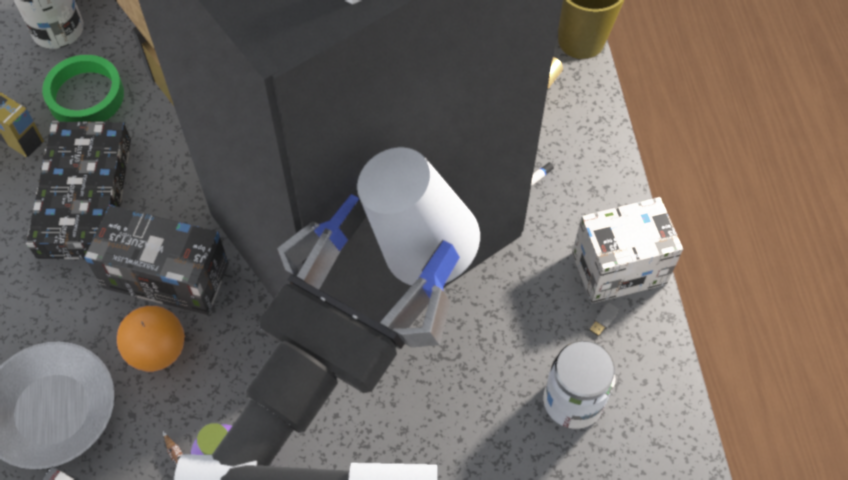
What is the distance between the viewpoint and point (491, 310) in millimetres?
1244

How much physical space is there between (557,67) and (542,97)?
1.147ft

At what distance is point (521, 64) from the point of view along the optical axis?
0.966 m

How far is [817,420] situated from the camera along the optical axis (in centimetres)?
215.8

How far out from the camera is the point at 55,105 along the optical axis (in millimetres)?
1348

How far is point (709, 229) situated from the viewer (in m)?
2.363

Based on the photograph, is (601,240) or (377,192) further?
(601,240)

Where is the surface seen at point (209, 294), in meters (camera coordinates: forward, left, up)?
(1.225, 0.240, -0.061)

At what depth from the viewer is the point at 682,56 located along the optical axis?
2585mm

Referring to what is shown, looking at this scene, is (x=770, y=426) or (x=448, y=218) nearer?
(x=448, y=218)

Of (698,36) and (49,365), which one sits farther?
(698,36)

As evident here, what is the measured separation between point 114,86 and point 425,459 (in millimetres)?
607

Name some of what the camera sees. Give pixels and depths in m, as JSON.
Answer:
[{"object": "cup", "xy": [414, 213], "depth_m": 0.853}]

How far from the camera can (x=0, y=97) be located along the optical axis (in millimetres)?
1297

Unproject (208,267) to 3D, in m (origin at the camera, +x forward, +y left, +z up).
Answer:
(1.199, 0.236, -0.030)

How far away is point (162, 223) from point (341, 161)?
0.386 metres

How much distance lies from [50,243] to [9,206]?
0.108m

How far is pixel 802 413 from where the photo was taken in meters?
2.165
